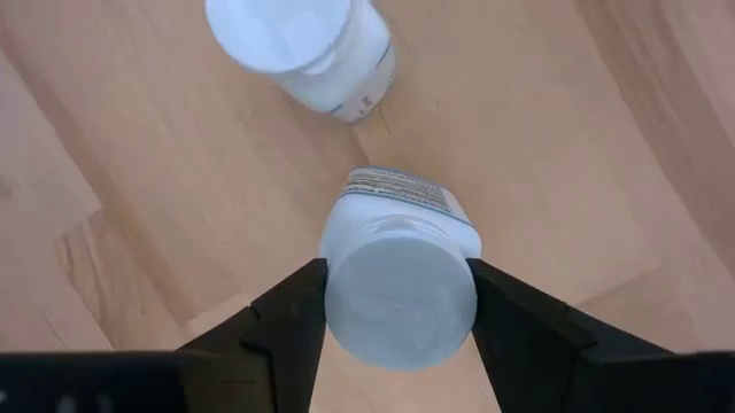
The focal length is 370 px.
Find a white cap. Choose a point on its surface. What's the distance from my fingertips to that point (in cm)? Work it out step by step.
Where the fingertips would meet: at (400, 271), depth: about 10.9 cm
White cap: at (273, 33), depth: about 9.5 cm
Forward = object depth - fingertip depth = 9.5 - 10.9 = -1.4 cm
Right of the fingertips: about -3.4 cm
Down from the fingertips: about -6.3 cm
Total distance = sqrt(forward^2 + right^2 + down^2) = sqrt((-1.4)^2 + (-3.4)^2 + (-6.3)^2) = 7.3 cm
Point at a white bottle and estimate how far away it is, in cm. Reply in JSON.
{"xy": [399, 239], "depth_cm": 9.0}
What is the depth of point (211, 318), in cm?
20.4
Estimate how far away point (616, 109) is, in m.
0.16
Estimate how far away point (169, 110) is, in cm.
19.0
